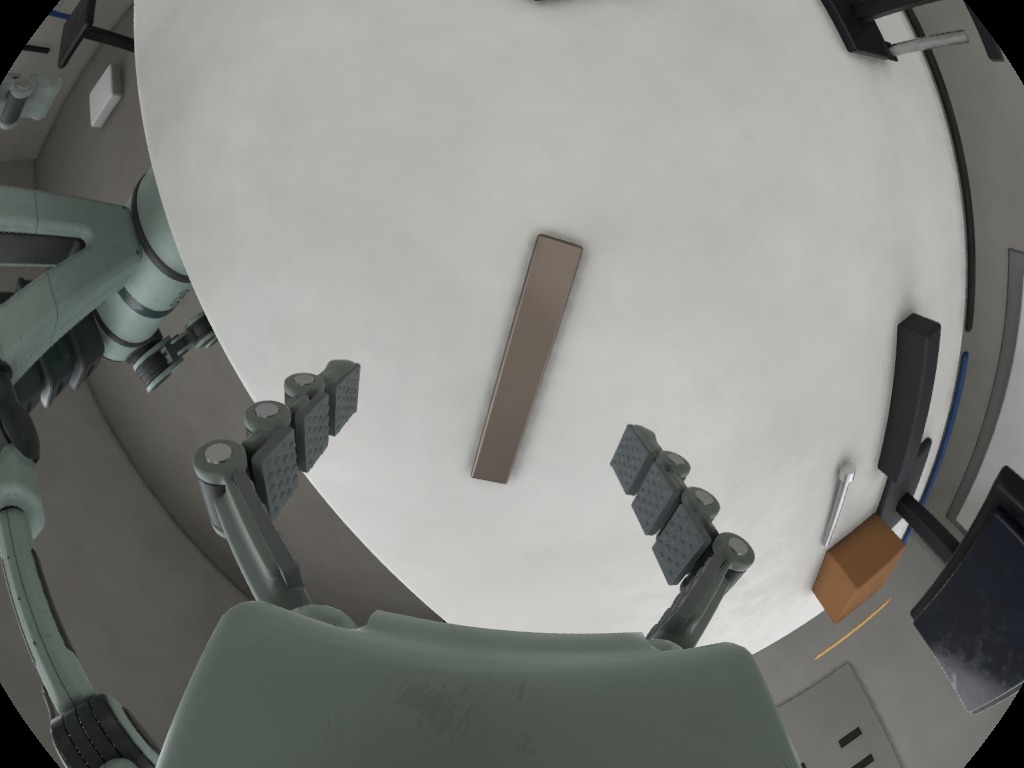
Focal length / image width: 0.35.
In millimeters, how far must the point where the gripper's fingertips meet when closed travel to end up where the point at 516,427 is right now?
155

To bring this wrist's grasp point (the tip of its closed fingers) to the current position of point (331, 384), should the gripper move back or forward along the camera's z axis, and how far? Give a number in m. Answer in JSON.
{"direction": "back", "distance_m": 0.034}

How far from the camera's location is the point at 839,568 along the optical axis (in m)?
0.412

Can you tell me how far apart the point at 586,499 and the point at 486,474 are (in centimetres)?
10.9

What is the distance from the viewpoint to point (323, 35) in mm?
165

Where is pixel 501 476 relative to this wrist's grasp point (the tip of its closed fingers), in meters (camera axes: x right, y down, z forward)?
(-0.002, 0.071, 0.172)

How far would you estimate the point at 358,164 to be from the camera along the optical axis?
219 mm

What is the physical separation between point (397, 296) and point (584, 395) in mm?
174

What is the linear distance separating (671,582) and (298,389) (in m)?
0.136

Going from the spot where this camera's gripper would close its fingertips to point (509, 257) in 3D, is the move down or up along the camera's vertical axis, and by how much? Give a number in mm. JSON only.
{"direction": "up", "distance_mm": 109}

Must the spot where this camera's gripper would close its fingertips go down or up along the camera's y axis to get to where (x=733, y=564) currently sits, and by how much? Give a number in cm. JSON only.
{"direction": "down", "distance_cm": 3.7}

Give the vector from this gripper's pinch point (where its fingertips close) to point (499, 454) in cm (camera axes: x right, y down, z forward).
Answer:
(-0.3, 4.8, 16.3)

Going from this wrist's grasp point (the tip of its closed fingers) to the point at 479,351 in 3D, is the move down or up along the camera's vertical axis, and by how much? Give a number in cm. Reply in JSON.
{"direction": "up", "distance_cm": 4.0}

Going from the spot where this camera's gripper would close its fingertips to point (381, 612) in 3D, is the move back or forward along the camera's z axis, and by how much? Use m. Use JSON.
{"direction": "back", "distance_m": 0.108}

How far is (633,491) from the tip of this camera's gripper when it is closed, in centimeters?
6.7

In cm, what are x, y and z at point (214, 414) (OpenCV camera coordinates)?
(-123.3, 12.6, 111.9)

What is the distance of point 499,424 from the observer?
300mm

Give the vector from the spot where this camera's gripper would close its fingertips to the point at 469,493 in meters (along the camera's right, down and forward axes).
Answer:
(-0.034, 0.093, 0.189)

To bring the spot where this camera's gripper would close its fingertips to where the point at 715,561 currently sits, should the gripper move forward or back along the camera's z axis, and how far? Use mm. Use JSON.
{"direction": "back", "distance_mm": 70}

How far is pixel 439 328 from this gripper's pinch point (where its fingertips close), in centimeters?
14.6
